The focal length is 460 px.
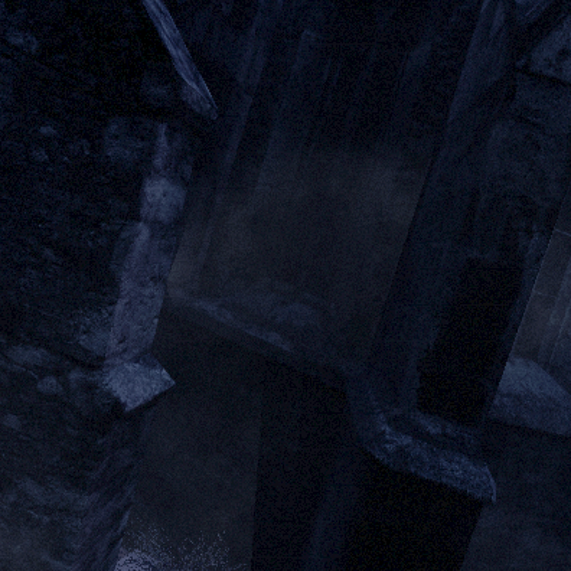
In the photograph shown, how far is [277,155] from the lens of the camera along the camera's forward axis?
480cm

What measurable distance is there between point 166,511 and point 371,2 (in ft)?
18.0

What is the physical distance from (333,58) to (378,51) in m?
0.47

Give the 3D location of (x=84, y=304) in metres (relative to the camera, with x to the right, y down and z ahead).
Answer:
(-1.16, 0.10, 2.66)

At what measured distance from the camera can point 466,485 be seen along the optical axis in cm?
265

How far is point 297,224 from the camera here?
16.1 feet

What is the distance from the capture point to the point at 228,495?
4288 millimetres

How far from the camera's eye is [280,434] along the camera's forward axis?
4040 millimetres

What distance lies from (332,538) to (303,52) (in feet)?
14.2

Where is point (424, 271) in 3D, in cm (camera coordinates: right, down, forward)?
(95, -11, 317)

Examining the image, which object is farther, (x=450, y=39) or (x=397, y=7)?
(x=397, y=7)

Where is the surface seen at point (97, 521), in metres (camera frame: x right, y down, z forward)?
(-1.17, 1.45, 2.96)

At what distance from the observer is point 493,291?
8.91 ft

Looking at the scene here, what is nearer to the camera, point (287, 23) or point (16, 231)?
point (16, 231)

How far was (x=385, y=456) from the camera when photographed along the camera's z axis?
267 centimetres

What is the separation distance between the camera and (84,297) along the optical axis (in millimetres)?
2658

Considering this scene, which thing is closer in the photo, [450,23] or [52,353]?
[52,353]

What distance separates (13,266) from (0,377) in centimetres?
68

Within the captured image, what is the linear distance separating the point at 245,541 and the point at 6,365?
263 centimetres

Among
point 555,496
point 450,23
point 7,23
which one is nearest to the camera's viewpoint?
point 7,23

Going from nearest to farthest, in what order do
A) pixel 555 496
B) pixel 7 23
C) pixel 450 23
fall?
pixel 7 23 < pixel 450 23 < pixel 555 496

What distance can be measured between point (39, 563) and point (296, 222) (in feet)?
11.4

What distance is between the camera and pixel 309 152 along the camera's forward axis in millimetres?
4862
